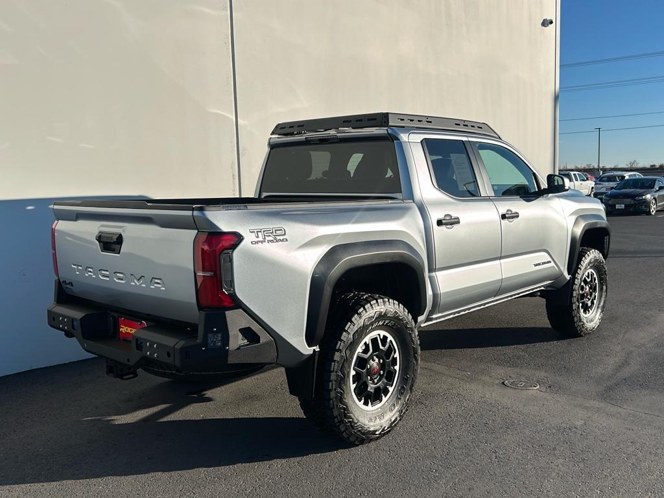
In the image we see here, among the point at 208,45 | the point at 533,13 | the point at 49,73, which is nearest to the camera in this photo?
the point at 49,73

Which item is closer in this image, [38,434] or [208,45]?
[38,434]

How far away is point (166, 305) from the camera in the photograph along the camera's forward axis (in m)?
3.17

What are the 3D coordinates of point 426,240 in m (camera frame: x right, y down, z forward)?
(0.66, -0.06, 4.17)

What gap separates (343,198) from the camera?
4.62 metres

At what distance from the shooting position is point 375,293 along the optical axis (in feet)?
14.0

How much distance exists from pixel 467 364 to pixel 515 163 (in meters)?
1.87

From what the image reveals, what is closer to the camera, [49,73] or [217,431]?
[217,431]

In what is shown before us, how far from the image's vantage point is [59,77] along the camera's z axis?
219 inches

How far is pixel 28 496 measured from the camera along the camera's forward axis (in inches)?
128

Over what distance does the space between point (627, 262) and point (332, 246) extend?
29.3 ft

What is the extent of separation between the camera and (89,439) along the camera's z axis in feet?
13.1

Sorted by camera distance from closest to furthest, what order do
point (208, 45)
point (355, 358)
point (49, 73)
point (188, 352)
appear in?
point (188, 352)
point (355, 358)
point (49, 73)
point (208, 45)

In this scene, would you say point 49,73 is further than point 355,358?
Yes

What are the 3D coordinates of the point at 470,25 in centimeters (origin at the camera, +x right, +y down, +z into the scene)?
(250, -404, 1085)

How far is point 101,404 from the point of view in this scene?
4.62 m

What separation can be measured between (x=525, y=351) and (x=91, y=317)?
12.6ft

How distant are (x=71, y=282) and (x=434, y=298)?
8.01 feet

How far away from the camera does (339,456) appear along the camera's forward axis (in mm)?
3602

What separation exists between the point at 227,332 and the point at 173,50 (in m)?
4.36

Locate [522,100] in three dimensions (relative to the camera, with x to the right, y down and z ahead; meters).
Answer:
(3.89, -3.03, 12.27)

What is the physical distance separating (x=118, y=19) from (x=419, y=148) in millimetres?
3493

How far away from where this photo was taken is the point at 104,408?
179 inches
